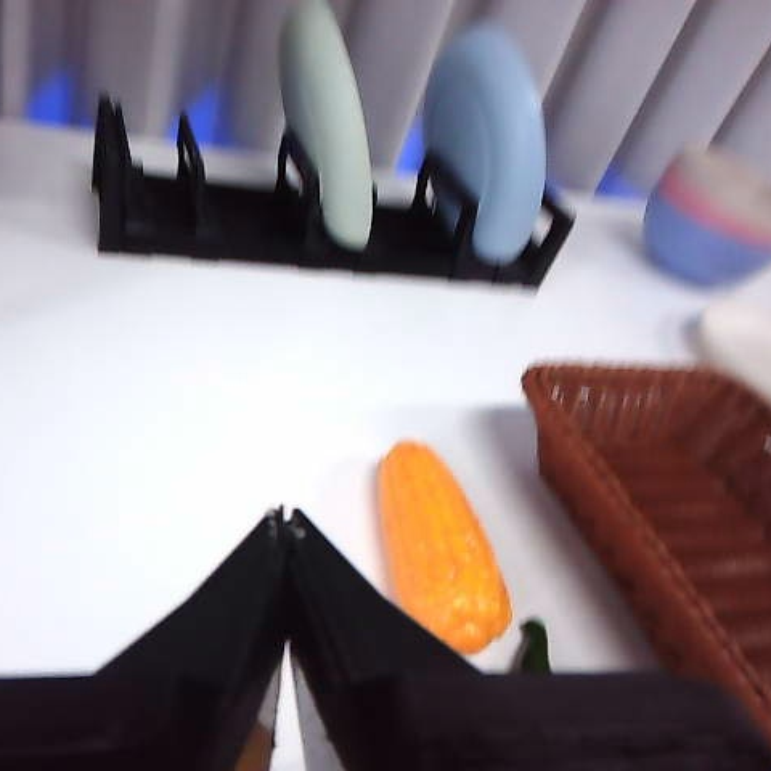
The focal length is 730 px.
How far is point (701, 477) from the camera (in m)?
0.49
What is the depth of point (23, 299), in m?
0.48
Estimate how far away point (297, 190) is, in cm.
63.9
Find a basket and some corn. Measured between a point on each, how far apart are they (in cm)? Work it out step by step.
Basket: pixel (659, 484), depth ≈ 48.1 cm
Corn: pixel (442, 545), depth ≈ 35.2 cm
Offset in the image plane ≈ 17.0 cm
Depth offset = 48.1 − 35.2 = 12.9 cm
Straight-line distance = √(offset in the image plane² + depth offset²) = √(17.0² + 12.9²) = 21.3 cm
